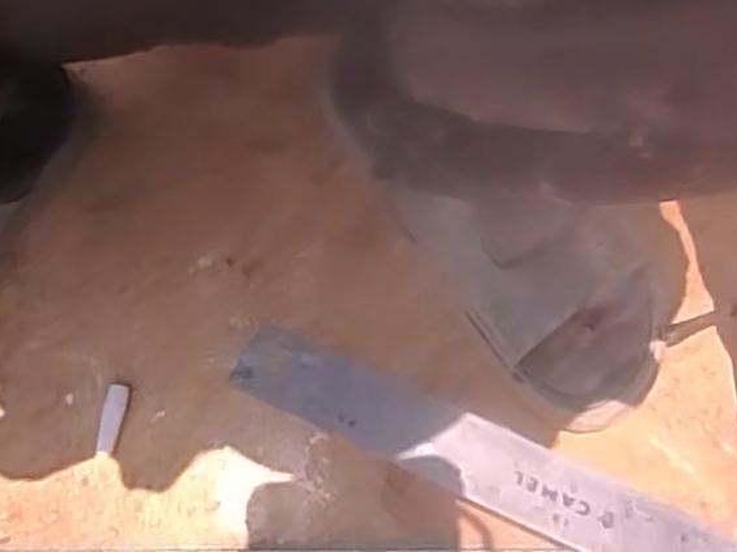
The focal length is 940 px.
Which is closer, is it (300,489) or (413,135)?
(413,135)

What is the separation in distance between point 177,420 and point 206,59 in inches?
9.36

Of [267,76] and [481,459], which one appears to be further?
[267,76]

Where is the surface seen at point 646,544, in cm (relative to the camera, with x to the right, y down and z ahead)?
(11.6, 11.3, 39.2)

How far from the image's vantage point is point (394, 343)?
0.513 metres

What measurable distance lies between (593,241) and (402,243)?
0.365 feet

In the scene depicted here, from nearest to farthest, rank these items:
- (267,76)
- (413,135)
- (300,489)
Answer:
(413,135), (300,489), (267,76)

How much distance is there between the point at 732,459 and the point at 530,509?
0.154 meters

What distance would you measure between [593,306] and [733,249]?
0.121 meters

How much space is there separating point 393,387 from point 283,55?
0.256 meters

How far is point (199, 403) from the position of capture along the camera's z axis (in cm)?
49.0

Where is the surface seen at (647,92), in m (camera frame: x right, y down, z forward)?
(0.051, -0.034, 0.172)

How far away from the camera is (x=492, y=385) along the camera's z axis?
1.651 ft

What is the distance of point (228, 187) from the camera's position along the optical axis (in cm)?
55.6

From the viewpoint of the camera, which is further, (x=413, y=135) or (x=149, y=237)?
(x=149, y=237)

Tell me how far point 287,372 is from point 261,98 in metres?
0.227

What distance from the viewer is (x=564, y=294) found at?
0.476m

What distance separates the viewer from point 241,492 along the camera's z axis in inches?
18.49

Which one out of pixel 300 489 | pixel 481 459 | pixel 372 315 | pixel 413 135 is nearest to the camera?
pixel 413 135

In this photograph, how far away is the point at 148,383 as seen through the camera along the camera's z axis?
493 mm

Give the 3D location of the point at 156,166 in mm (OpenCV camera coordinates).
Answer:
(-129, -66, 568)

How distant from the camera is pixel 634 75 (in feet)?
0.546

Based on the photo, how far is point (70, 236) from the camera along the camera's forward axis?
54.3cm
